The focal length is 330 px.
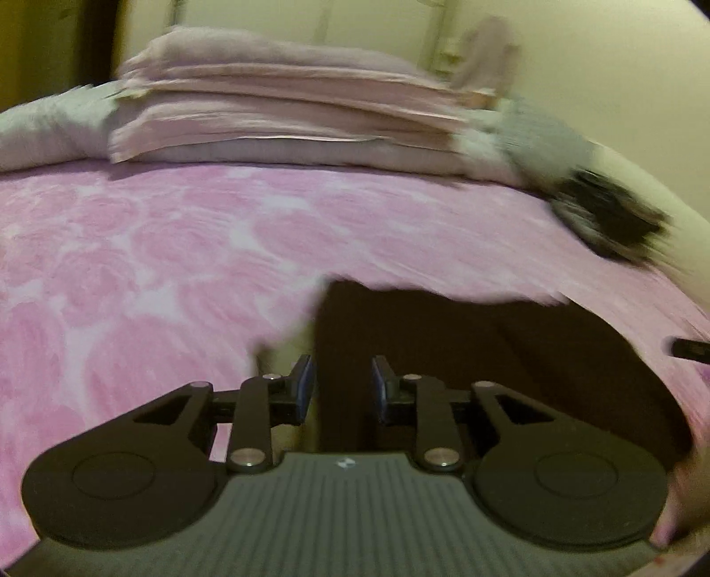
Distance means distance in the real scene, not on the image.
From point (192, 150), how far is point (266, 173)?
0.150m

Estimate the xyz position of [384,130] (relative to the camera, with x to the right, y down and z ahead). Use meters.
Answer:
(0.084, -0.320, 0.646)

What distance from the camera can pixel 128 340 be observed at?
0.741ft

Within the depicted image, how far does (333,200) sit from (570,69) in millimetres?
1551

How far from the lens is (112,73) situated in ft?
4.313

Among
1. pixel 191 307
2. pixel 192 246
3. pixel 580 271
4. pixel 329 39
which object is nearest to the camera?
pixel 191 307

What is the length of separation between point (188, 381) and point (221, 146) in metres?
0.472

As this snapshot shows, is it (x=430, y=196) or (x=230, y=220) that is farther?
(x=430, y=196)

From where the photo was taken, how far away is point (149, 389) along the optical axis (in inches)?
7.73

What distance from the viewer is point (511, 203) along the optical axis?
76.3 centimetres

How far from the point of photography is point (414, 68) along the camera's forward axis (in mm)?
640

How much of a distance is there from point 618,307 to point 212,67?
85.3cm

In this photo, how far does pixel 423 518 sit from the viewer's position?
4.3 centimetres

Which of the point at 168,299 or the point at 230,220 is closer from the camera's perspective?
the point at 168,299

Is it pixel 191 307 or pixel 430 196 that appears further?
pixel 430 196

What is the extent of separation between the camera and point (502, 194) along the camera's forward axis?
31.82 inches

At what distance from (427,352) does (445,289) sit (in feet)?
0.494

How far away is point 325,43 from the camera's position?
68.28 inches

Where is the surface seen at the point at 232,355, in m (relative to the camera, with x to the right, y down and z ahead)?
(-0.088, 0.059, 0.243)

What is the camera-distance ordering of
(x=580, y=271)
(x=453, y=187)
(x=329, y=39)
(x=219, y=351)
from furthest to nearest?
(x=329, y=39)
(x=453, y=187)
(x=580, y=271)
(x=219, y=351)

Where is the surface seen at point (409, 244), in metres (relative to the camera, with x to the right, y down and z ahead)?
(0.093, -0.053, 0.470)

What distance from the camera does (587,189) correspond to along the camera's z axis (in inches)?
26.21

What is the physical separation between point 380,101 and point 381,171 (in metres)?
0.163
